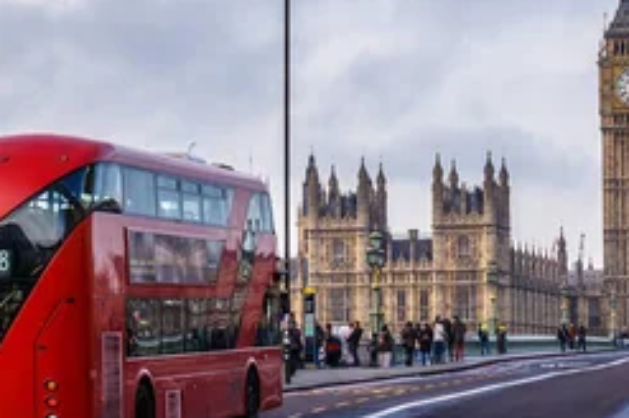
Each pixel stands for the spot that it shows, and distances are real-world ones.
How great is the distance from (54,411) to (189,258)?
4.41 meters

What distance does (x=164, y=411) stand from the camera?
2523cm

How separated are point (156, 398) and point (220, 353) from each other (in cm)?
306

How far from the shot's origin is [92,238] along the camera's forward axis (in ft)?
73.3

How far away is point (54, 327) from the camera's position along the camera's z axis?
22.0m

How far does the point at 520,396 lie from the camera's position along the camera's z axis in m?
41.8

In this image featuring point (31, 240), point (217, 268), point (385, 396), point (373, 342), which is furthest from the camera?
point (373, 342)

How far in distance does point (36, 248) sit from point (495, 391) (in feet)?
80.3

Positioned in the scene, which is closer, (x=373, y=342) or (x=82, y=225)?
(x=82, y=225)

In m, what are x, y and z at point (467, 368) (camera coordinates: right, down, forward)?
(5.75, 6.03, 69.48)

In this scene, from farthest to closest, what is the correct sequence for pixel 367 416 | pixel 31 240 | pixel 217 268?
pixel 367 416 > pixel 217 268 > pixel 31 240

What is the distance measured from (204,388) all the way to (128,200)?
15.2ft

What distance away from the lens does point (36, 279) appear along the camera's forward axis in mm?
21949

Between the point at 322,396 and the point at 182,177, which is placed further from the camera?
the point at 322,396

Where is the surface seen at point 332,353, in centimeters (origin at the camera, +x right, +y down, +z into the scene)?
(62, 509, 6447)

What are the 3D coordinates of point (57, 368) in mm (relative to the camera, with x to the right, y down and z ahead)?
(-3156, 1961, 22110)

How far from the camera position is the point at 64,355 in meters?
22.1

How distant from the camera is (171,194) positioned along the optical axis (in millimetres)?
25205

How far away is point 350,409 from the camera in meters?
36.5

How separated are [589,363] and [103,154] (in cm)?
5595

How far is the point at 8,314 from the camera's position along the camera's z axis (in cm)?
2203

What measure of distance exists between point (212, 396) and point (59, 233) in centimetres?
622

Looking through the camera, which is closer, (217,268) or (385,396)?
(217,268)
